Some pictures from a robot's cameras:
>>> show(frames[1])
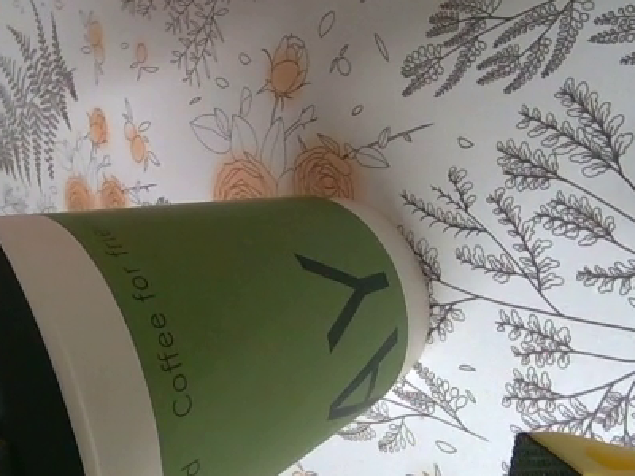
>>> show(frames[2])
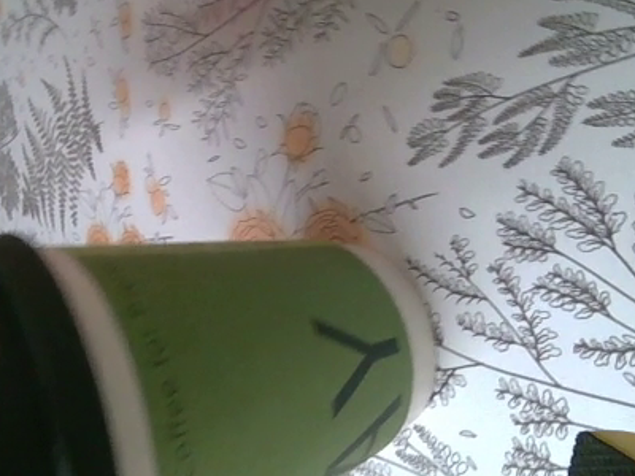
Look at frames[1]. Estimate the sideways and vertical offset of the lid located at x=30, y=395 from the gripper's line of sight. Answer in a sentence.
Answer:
Lining the jaws up with the lid located at x=30, y=395 requires a translation of 36 millimeters left and 9 millimeters up.
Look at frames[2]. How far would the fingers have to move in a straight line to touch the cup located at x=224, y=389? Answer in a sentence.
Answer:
The cup located at x=224, y=389 sits 26 millimeters from the gripper's fingertips.
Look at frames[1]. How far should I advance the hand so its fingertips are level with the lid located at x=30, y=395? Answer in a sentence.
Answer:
The fingertips would draw even with the lid located at x=30, y=395 after a forward move of 5 millimeters.
